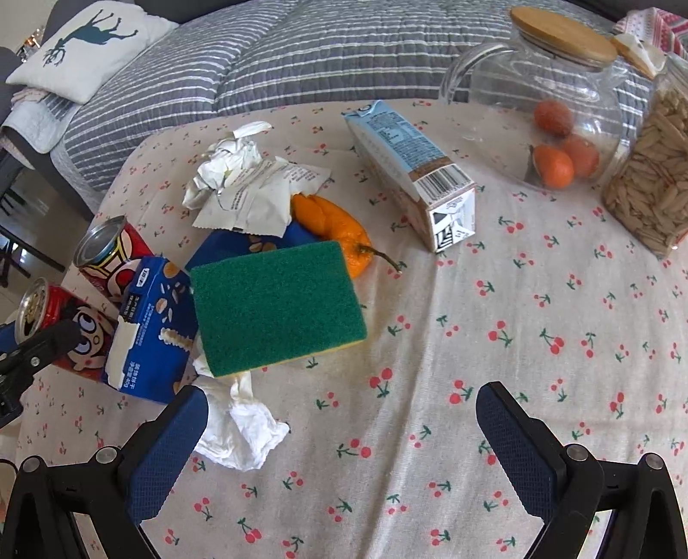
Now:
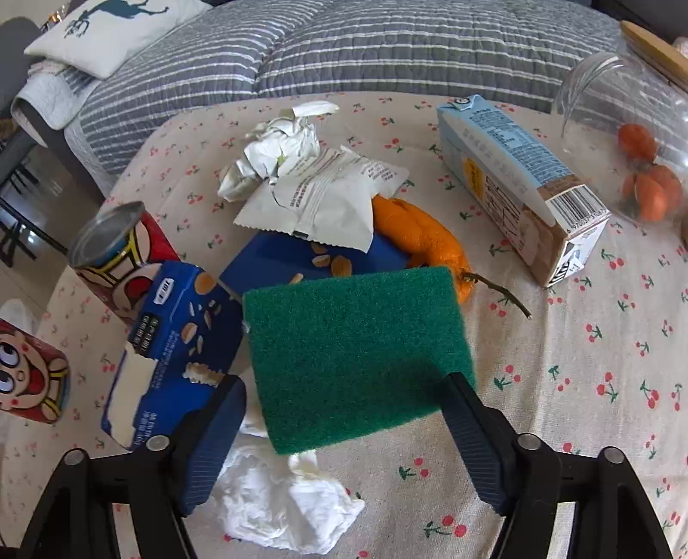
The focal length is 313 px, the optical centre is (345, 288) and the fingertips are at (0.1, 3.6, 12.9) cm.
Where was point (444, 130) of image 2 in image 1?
[352, 134]
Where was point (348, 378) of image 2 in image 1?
[259, 321]
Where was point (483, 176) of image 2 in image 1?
[377, 168]
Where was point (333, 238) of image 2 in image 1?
[260, 229]
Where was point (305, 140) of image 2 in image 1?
[247, 155]
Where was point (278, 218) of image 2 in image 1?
[222, 219]
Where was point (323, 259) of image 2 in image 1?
[256, 246]
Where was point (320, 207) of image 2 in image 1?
[251, 207]
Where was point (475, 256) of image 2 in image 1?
[377, 232]
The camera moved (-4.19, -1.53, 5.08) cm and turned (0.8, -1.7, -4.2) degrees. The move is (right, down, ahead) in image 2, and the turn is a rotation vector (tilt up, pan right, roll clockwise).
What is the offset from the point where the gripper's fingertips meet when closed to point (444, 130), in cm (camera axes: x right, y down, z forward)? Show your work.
Same point in image 1: (352, 134)
Lens distortion: too large to triangulate
Depth by eye ≈ 17.1 cm
Right of the camera ≈ 6.2 cm
Down from the camera ≈ -9.9 cm
From the fingertips = (right, down, depth) − fingertips = (6.2, -9.9, 17.1) − (0.1, 3.6, 12.9) = (6.1, -13.5, 4.2) cm
Is that point where the fingertips would close? no
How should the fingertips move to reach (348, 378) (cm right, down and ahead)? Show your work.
Same point in image 1: (259, 321)
Lens distortion: small
With the camera's turn undone = (259, 321) rotated by (-0.8, 1.7, 4.2) degrees = (266, 319)
Disparity in x = 266 − 348 = -82 px
Pixels from centre = 266 − 345 = -79 px
Depth = (focal length × move right − pixels from centre × move ahead) / disparity = (313 × (-4.19) − (-79) × 5.08) / (-82) = (-1311.47 − (-401.32)) / (-82) = -910.15 / (-82) = 11.1 cm
Right of the camera = (x − centre x) × depth / focal length = (348 − 345) × 11.1 / 313 = 0.1 cm
Down from the camera = (y − centre y) × depth / focal length = (378 − 288) × 11.1 / 313 = 3.2 cm
From the fingertips = (right, down, depth) − fingertips = (0.1, 3.2, 11.1) − (0.1, 3.6, 12.9) = (0.0, -0.4, -1.8) cm
Is that point where the fingertips would close? yes
